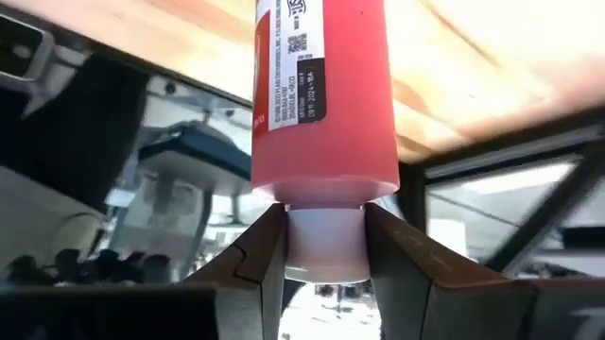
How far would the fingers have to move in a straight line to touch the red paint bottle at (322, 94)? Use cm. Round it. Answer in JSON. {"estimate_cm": 4}
